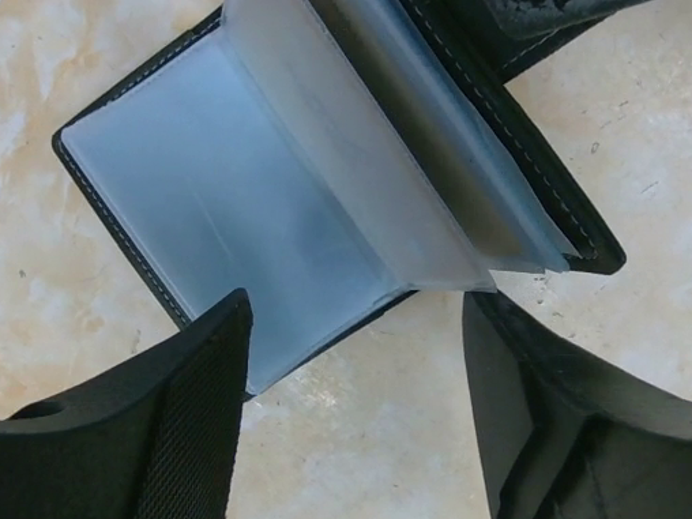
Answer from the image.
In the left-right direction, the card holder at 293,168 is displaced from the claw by 2.1 centimetres to the left.
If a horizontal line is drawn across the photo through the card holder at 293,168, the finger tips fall below it.
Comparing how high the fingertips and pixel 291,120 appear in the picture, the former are lower.
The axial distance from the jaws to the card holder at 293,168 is 4.1 centimetres.
